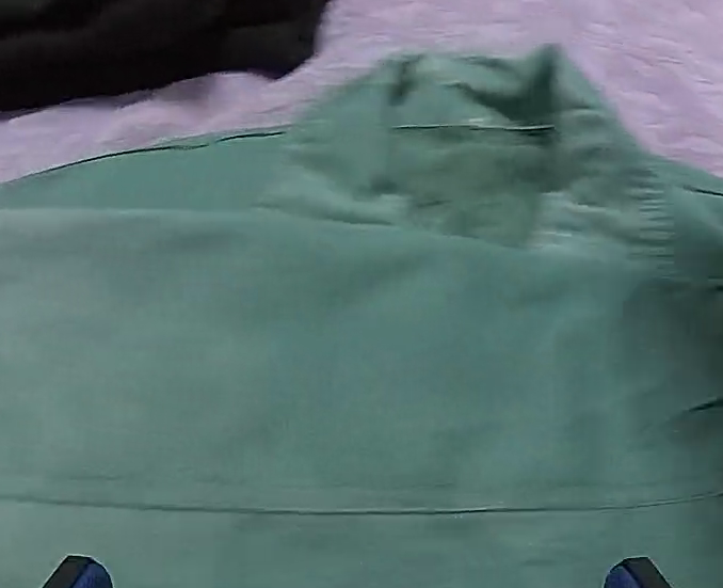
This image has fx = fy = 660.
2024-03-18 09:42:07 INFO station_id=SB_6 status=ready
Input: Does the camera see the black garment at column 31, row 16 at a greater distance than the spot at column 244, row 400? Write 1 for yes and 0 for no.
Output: 1
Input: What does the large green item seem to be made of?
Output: Woven fabric
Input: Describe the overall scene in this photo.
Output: A green garment is spread out over a pale pinkish surface, filling most of the view. A dark piece of cloth lies at the upper left, and the tips of a gripper show along the bottom edge.
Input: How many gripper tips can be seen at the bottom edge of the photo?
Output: There are two gripper tips visible.
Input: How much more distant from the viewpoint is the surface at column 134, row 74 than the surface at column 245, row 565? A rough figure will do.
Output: 6 inches
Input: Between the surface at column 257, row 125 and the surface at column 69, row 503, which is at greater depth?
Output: the surface at column 257, row 125
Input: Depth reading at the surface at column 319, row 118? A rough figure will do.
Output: 11 inches
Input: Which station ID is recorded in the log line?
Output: The station ID recorded is SB_6.
